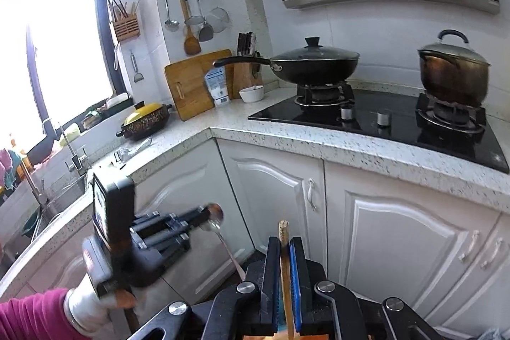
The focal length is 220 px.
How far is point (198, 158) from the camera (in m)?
0.750
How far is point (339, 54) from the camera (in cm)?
57.2
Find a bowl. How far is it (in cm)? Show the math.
Position in the image: (252, 93)
Opposite edges: (240, 97), (263, 91)
Size in the image = sqrt((263 - 240)^2 + (97 - 91)^2) = 24 px
Physical size: about 10.1 cm
Depth = focal length * physical size / size in the image = 220 * 10.1 / 24 = 92.6 cm
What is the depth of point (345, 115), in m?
0.520
